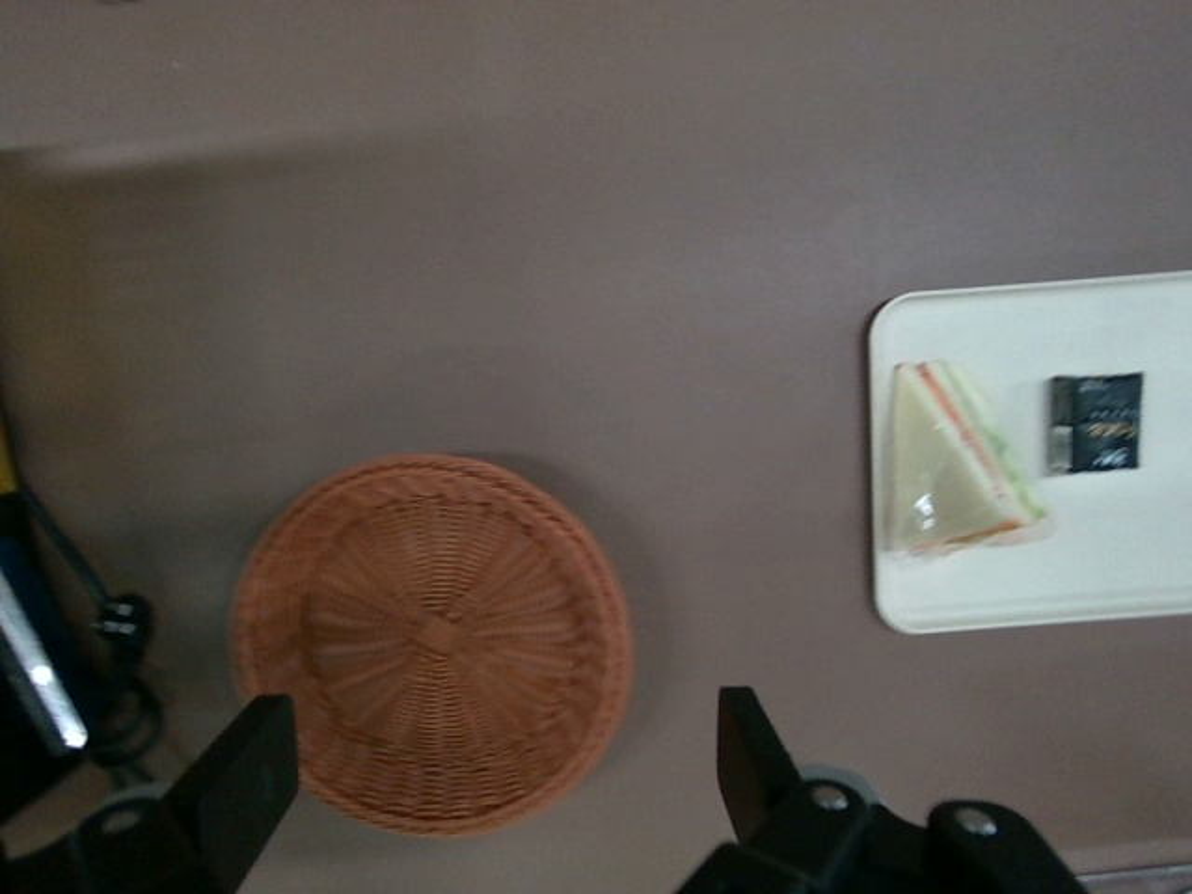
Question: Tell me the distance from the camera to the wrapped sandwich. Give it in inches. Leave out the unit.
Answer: 22

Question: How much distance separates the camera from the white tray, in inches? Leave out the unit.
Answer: 22

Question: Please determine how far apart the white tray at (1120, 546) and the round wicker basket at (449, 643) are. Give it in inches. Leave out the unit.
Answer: 21

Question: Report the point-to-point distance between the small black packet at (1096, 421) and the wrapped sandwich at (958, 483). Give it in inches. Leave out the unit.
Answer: 4

